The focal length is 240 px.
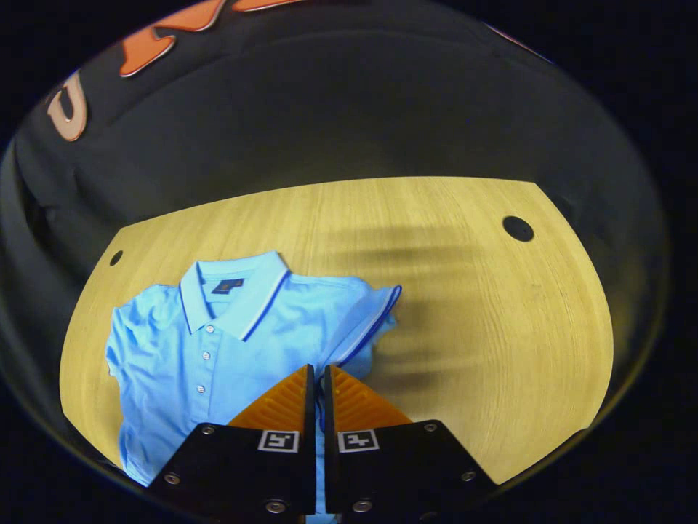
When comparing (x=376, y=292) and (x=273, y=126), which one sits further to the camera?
(x=273, y=126)

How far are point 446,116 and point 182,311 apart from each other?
0.453 m

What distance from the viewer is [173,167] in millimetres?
299

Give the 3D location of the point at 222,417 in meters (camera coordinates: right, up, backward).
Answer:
(-0.121, -0.180, -0.158)

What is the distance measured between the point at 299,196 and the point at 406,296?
0.824 ft

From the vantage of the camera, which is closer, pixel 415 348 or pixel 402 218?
pixel 415 348

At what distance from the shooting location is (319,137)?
0.279 meters

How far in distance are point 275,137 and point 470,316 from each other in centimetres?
35.1

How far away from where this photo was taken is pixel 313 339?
0.674ft

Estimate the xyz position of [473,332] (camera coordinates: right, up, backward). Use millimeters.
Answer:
(124, -75, -193)

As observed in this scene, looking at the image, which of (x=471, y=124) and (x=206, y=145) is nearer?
(x=471, y=124)

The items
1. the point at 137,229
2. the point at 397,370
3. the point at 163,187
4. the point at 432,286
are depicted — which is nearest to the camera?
the point at 397,370

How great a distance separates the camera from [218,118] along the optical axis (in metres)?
0.228

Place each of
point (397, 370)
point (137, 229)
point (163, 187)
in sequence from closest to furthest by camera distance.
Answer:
point (397, 370)
point (163, 187)
point (137, 229)

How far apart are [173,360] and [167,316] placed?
0.248ft

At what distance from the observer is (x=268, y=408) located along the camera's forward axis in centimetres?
7.8

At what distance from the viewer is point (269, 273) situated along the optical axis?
0.844 feet

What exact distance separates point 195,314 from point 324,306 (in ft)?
0.544

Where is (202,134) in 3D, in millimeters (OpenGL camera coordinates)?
(-211, 226, -249)

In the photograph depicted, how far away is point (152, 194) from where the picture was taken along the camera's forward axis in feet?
1.167

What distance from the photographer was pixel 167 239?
359 mm

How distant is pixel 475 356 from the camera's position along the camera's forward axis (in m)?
0.178

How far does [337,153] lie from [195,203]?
12.95 inches
